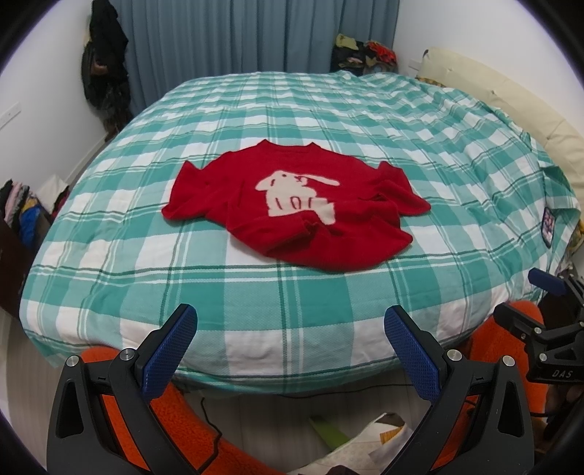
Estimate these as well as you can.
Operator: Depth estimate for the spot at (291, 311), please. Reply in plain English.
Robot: That's 29.2 centimetres.
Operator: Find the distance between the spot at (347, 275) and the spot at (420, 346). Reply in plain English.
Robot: Roughly 25.2 centimetres.
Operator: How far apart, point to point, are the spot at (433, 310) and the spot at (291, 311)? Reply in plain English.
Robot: It's about 24.2 centimetres.
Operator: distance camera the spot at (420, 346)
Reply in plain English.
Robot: Looks like 7.8 centimetres.
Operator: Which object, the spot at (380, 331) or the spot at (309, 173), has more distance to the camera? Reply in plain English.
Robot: The spot at (309, 173) is more distant.
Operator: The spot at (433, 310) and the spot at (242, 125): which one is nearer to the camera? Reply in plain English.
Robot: The spot at (433, 310) is closer.
